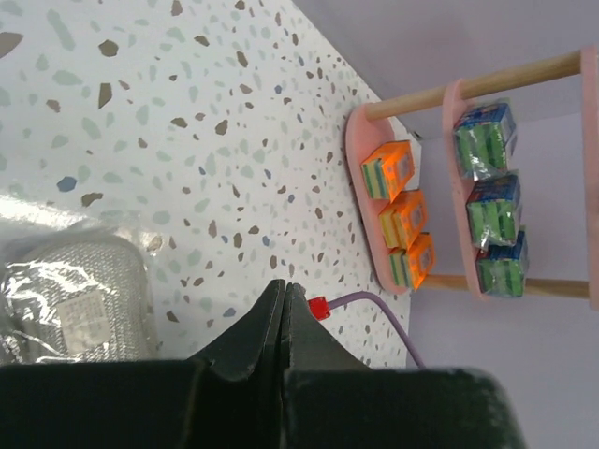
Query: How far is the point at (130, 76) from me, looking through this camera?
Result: 35.2 cm
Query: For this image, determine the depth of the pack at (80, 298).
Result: 29.1 cm
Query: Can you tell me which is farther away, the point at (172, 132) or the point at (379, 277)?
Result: The point at (379, 277)
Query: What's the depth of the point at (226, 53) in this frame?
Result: 44.8 cm
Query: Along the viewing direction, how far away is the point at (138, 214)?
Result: 35.5 cm
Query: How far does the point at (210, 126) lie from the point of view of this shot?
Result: 42.6 cm
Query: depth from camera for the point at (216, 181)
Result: 43.2 cm
